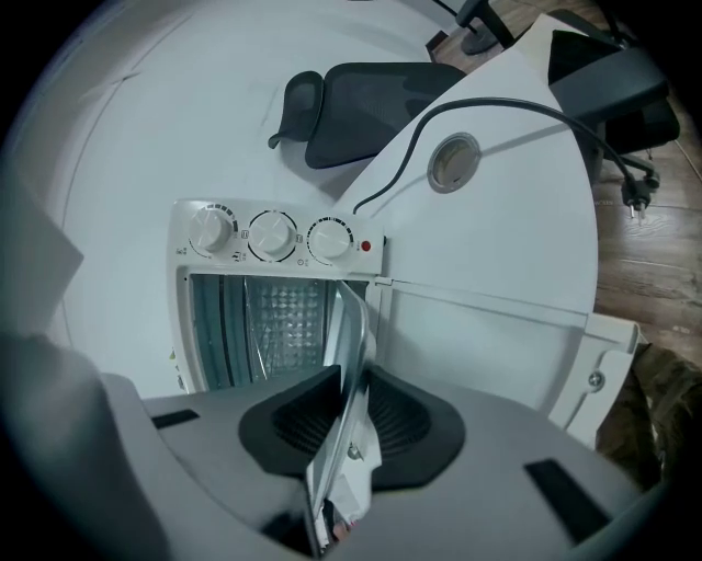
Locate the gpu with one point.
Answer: I don't see any gpu in this image.
